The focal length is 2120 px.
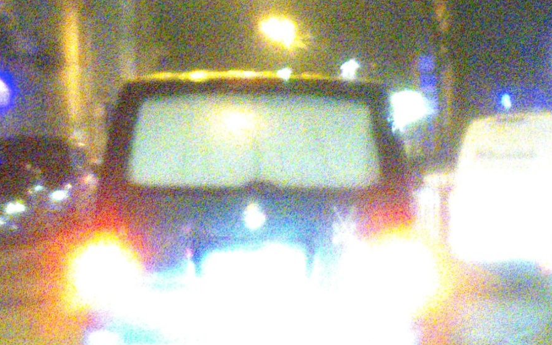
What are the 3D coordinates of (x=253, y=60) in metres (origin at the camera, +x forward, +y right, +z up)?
(11.07, -0.12, 0.58)

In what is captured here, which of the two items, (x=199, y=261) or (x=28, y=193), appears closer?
(x=199, y=261)

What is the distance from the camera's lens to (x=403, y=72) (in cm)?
1108

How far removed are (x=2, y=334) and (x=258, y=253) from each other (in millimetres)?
7710

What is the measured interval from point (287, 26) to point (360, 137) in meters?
0.69

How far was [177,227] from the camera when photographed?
11.0 m

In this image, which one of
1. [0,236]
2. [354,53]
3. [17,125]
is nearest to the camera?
[354,53]

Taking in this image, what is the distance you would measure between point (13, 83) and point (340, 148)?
5193 centimetres

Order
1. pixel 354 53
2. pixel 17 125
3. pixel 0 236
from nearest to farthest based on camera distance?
1. pixel 354 53
2. pixel 0 236
3. pixel 17 125

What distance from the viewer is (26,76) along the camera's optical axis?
6226 cm

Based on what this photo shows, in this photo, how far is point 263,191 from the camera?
11.0 m

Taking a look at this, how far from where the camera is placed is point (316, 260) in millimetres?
10962

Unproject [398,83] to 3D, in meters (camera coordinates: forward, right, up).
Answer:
(11.03, 0.64, 0.46)

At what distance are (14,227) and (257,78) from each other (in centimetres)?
2539

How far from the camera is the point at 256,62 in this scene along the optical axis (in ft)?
35.9

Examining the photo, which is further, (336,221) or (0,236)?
(0,236)

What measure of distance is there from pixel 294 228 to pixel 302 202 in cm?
14

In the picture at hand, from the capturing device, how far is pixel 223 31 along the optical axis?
10994 millimetres

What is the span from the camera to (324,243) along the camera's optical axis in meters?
11.0

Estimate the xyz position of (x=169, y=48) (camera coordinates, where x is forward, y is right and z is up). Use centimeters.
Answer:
(1104, -55, 64)

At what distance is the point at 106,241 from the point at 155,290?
400mm

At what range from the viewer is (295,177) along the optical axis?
10992 millimetres

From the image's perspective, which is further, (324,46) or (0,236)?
(0,236)
